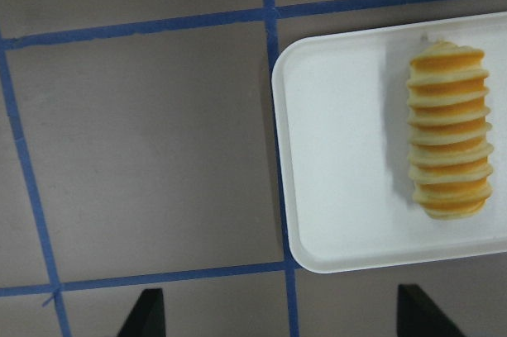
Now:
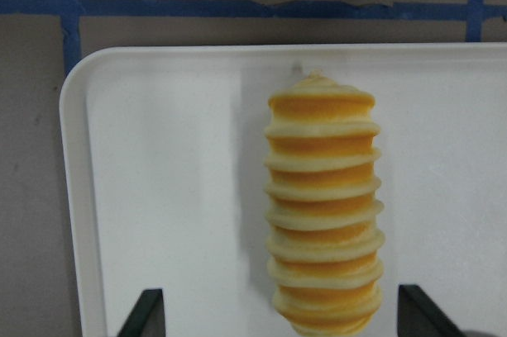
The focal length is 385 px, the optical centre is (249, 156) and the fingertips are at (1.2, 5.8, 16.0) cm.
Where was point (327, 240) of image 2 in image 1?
[457, 150]
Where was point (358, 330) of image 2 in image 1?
[477, 210]
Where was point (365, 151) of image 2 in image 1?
[480, 89]
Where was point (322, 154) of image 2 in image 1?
[454, 93]
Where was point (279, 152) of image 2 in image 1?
[420, 95]
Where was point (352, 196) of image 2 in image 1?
[473, 119]
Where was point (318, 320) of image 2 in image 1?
[451, 204]
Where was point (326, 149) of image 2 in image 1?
[456, 90]
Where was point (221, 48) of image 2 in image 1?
[373, 30]
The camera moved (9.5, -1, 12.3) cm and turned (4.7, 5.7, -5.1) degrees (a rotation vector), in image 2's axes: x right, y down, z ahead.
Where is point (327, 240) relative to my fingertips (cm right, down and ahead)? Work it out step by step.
Match in image 1: (457, 150)
Lens distortion: small
Without the rotation = (457, 150) rotated by (-4.7, -5.7, 5.1) degrees = (409, 197)
Disparity in x = 409 − 327 = 82 px
Pixels from centre = 409 − 249 = 160 px
Depth = (focal length × move right − pixels from centre × move ahead) ÷ disparity = (385 × 9.5 − 160 × 12.3) ÷ 82 = (3657.5 − 1968) ÷ 82 = 1689.5 ÷ 82 = 20.6 cm
Right of the camera = (x − centre x) × depth ÷ focal length = (327 − 249) × 20.6 ÷ 385 = 4.2 cm
Down from the camera = (y − centre y) × depth ÷ focal length = (240 − 156) × 20.6 ÷ 385 = 4.5 cm
From the fingertips = (right, down, depth) − fingertips = (4.2, 4.5, 20.6) − (1.2, 5.8, 16.0) = (3.0, -1.3, 4.6) cm
Between the fingers? no
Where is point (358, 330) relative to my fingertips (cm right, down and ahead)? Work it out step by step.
Match in image 1: (477, 210)
Lens distortion: small
Without the rotation = (477, 210) rotated by (-4.7, -5.7, 5.1) degrees = (425, 257)
Disparity in y = 257 − 330 = -73 px
Pixels from centre = 257 − 156 = 101 px
Depth = (focal length × move down − pixels from centre × move ahead) ÷ disparity = (385 × (-1) − 101 × 12.3) ÷ (-73) = (-385 − 1242.3) ÷ (-73) = -1627.3 ÷ (-73) = 22.3 cm
Right of the camera = (x − centre x) × depth ÷ focal length = (358 − 249) × 22.3 ÷ 385 = 6.3 cm
Down from the camera = (y − centre y) × depth ÷ focal length = (330 − 156) × 22.3 ÷ 385 = 10.1 cm
From the fingertips = (right, down, depth) − fingertips = (6.3, 10.1, 22.3) − (1.2, 5.8, 16.0) = (5.1, 4.3, 6.3) cm
Between the fingers? no
